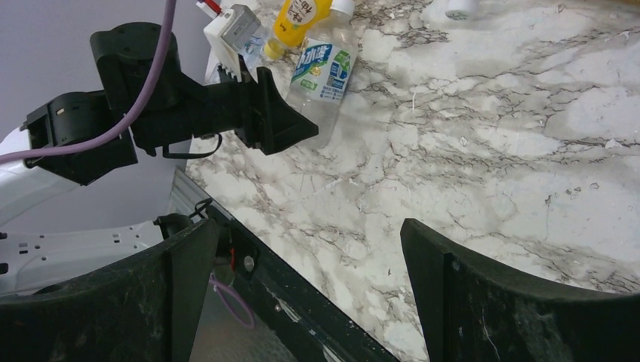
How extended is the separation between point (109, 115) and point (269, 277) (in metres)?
0.362

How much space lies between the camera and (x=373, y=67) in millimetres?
437

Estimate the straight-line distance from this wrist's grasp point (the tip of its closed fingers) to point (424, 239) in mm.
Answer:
54

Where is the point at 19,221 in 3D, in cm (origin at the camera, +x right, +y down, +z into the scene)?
(-61.5, 7.7, 65.6)

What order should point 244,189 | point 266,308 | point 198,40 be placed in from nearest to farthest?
point 266,308
point 244,189
point 198,40

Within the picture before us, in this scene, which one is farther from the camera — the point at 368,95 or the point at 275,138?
the point at 368,95

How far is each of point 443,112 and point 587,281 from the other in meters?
0.211

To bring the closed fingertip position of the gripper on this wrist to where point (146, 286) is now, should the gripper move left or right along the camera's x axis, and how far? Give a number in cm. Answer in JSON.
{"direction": "left", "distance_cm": 4.1}

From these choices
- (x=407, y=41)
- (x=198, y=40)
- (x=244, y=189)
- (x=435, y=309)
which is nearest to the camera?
(x=435, y=309)

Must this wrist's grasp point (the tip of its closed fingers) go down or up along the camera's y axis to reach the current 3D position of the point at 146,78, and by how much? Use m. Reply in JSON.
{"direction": "up", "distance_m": 0.113}

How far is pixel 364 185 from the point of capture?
1.454 feet

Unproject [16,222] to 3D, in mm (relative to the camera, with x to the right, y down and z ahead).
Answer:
(-618, 80, 653)

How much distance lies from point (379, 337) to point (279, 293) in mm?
197

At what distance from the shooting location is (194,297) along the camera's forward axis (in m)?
0.121

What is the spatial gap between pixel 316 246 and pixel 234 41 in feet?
1.004

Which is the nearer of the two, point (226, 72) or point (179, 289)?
point (179, 289)

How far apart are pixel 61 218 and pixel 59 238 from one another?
32.7 cm

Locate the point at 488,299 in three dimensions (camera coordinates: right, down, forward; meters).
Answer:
(0.037, 0.026, 0.073)

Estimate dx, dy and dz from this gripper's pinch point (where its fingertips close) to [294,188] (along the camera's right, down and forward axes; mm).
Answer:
(-39, -9, 387)

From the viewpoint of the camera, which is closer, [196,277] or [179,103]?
[196,277]

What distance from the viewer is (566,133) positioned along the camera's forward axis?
29.5 cm

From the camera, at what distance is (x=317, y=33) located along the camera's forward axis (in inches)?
19.32

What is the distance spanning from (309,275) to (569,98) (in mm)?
394

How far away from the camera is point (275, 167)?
0.571m

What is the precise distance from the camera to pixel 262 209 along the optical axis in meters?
0.594

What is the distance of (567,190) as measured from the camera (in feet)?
0.962

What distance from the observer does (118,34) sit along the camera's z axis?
0.283 m
